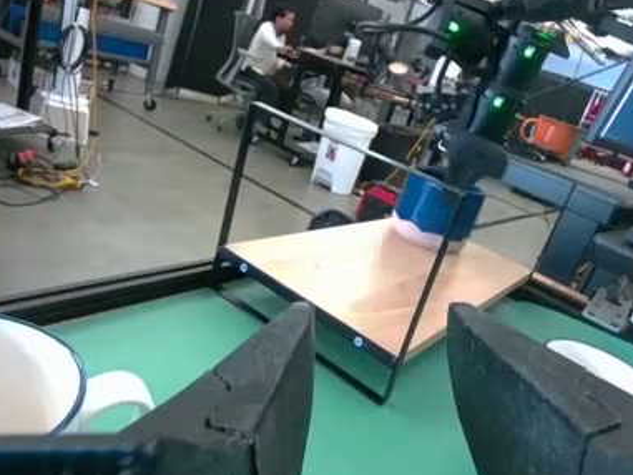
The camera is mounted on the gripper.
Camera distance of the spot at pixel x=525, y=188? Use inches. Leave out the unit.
40.8
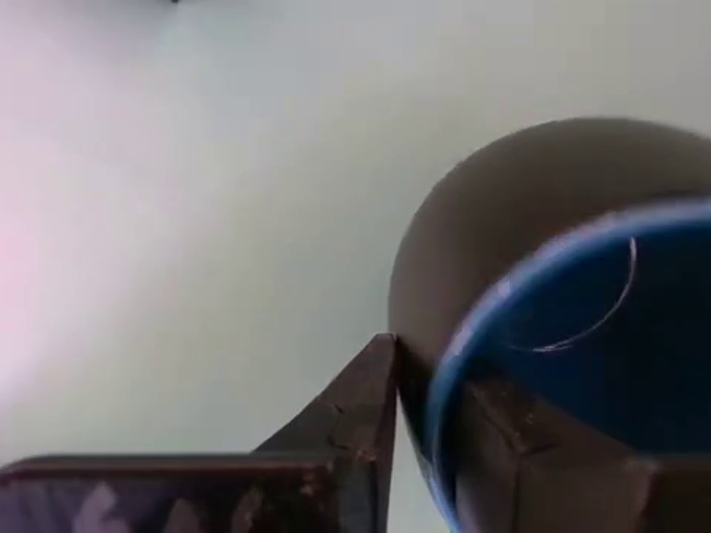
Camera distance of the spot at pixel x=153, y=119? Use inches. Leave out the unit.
8.1
